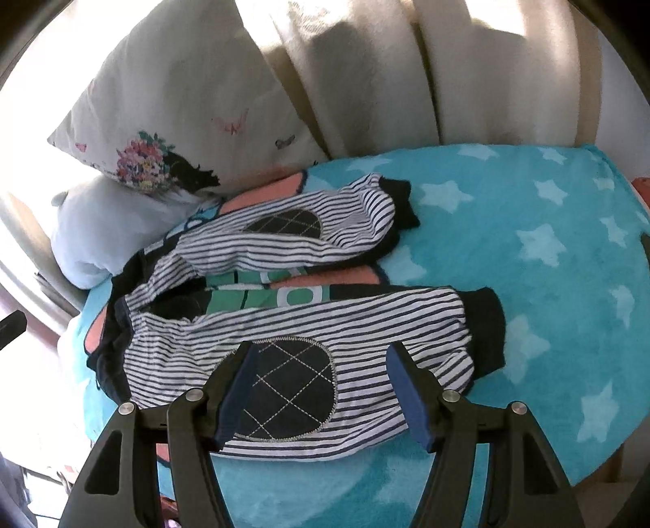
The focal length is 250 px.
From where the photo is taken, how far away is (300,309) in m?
0.201

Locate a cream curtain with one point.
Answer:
[366,61]

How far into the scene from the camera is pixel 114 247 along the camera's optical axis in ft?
1.057

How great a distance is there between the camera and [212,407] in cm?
6.8

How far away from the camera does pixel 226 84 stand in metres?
0.179

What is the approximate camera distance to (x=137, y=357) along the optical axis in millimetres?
231

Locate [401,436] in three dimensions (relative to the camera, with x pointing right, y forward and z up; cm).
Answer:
(5.0, 12.8, -9.8)

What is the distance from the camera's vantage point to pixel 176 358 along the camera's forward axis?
0.705 feet

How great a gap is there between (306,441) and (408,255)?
16.5 cm

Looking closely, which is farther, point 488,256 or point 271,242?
point 271,242

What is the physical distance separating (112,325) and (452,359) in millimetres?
397

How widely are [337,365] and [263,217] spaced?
0.201 metres

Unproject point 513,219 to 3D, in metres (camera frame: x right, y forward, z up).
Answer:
(0.186, 0.184, 0.058)

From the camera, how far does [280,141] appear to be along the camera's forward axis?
0.895ft

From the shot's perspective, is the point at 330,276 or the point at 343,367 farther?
the point at 330,276

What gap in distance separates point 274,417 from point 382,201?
18.7 centimetres

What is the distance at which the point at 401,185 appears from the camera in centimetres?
21.4

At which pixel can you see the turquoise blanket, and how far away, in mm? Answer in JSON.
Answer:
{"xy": [528, 284], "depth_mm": 147}
